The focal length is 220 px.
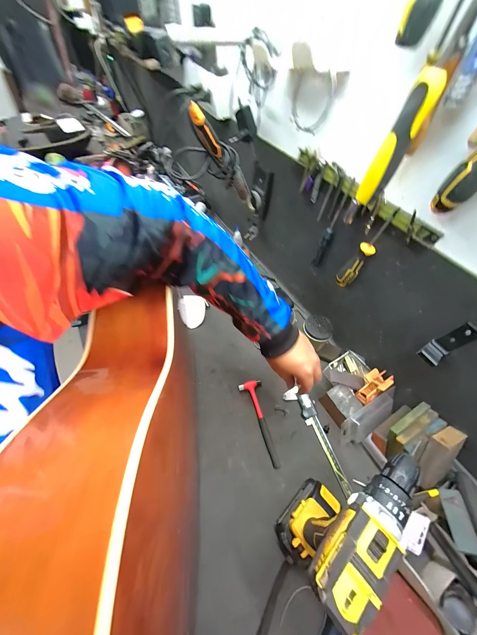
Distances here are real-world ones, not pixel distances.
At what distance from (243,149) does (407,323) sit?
51.7cm

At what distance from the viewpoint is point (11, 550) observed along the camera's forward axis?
0.144 metres

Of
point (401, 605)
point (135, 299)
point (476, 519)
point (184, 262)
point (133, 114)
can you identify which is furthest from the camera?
point (133, 114)

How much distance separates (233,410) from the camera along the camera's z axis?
49.9 cm

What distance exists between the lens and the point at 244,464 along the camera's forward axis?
17.51 inches

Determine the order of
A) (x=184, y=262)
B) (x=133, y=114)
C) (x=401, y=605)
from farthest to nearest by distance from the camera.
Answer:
(x=133, y=114) → (x=401, y=605) → (x=184, y=262)

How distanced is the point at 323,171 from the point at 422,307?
29.2cm

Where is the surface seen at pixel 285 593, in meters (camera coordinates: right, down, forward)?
(0.076, 0.447, 0.349)

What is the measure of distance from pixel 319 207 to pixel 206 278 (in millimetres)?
328

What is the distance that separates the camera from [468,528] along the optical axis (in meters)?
0.308

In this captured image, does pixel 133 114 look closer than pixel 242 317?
No

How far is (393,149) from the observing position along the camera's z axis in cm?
26.3

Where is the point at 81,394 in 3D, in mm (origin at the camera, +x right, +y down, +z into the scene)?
(-151, 74, 207)

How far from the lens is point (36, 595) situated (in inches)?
5.45

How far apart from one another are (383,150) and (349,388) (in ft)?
1.400

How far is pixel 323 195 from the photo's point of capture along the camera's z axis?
427mm

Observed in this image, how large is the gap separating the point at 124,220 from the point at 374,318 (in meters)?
0.465

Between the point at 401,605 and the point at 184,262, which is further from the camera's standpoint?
the point at 401,605

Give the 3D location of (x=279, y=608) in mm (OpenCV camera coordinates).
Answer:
(65, 460, 341)

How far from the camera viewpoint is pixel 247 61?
1.318 feet

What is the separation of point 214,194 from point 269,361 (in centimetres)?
86.8

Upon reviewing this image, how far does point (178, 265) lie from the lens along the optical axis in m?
0.261

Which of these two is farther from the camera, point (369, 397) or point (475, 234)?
point (369, 397)
